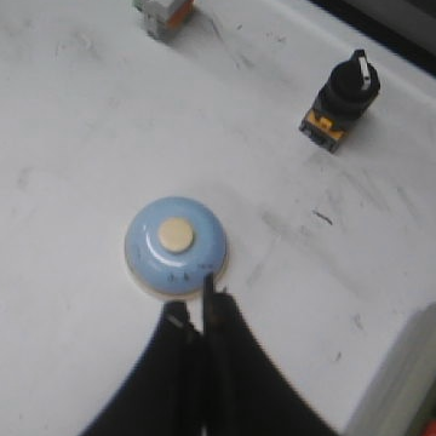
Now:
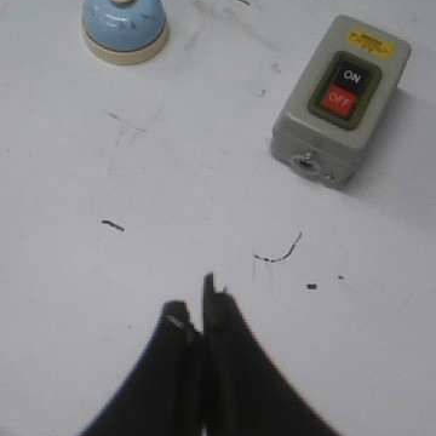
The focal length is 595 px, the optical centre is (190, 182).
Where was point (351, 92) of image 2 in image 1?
out of view
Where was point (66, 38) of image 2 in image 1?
[106, 256]
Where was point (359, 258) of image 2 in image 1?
out of view
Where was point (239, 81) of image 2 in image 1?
[309, 338]
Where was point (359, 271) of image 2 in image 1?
out of view
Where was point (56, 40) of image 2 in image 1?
[94, 259]
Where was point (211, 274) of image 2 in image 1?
out of view
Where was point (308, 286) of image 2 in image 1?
out of view
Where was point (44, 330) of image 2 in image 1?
out of view
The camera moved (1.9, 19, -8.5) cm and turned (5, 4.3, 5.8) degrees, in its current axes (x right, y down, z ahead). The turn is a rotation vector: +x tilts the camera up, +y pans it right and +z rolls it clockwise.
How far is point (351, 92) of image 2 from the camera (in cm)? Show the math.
In image 1: out of view, so can't triangulate
Depth ≈ 36.9 cm
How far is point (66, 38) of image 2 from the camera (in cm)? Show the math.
In image 1: (106, 256)
Lens distortion: small
Corrected for the turn = (106, 256) rotated by (-5, -4.3, -5.8) degrees = (69, 321)
Parallax in y = 321 − 38 = 283 px
Pixels from centre = 321 − 182 = 139 px
Depth = (focal length × move down − pixels from centre × move ahead) ÷ parallax = (595 × 19 − 139 × (-8.5)) ÷ 283 = (11305 − (-1181.5)) ÷ 283 = 12486.5 ÷ 283 = 44.1 cm
